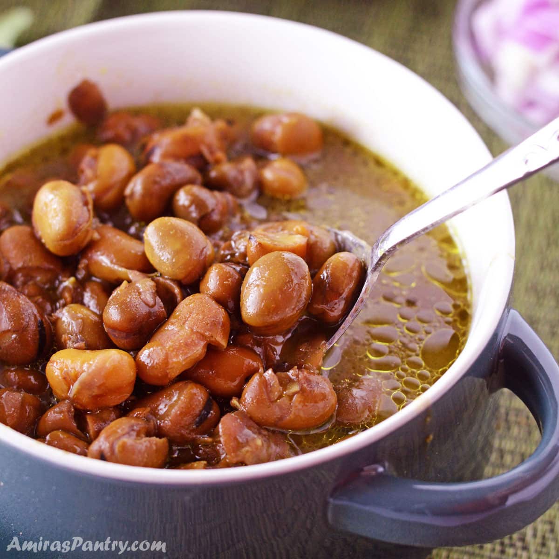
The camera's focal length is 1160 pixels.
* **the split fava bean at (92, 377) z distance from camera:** 23.2 centimetres
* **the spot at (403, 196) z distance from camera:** 30.2 centimetres
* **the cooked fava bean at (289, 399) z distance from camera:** 23.5 centimetres
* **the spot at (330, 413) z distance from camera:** 23.9 centimetres
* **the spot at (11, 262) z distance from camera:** 26.6 centimetres
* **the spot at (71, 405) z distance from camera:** 23.6 centimetres
